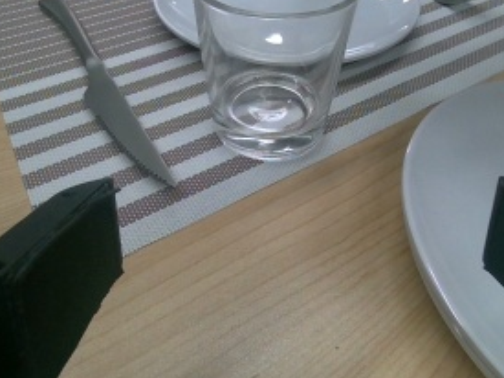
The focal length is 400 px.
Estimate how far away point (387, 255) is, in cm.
17.7
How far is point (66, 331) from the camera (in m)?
0.069
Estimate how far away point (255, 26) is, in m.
0.153
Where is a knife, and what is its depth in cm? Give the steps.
Position in the image: (105, 101)
Endpoints: (86, 105), (116, 87)
Size in pixels = sqrt((116 - 86)^2 + (105 - 87)^2) = 35 px
Actual size: about 2.1 cm
Depth = focal length * actual size / size in pixels = 400 * 2.1 / 35 = 24.0 cm
